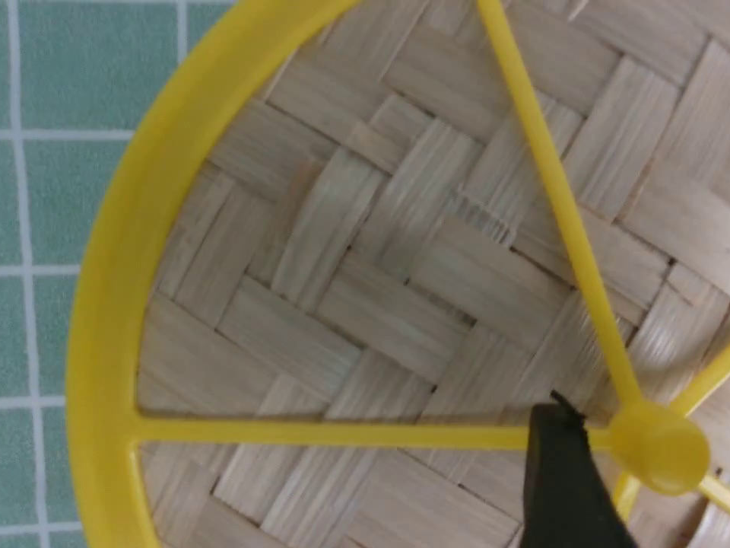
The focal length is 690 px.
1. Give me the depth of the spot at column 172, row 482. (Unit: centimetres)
14.5 centimetres
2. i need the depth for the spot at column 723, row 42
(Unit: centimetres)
13.7 centimetres
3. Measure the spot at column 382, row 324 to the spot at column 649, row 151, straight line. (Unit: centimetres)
6.5 centimetres
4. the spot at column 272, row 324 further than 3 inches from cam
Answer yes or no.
Yes
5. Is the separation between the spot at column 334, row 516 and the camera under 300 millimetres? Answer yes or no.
Yes
